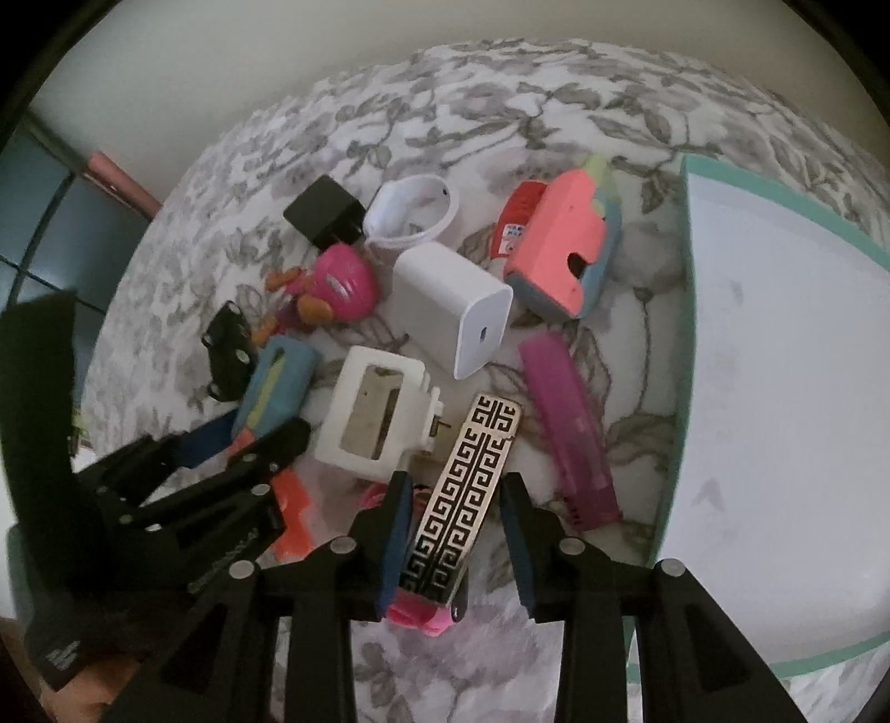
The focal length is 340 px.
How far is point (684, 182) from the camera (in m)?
0.108
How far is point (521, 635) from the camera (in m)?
0.113
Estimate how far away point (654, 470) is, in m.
0.115
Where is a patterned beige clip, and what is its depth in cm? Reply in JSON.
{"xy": [434, 568], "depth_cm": 10.2}
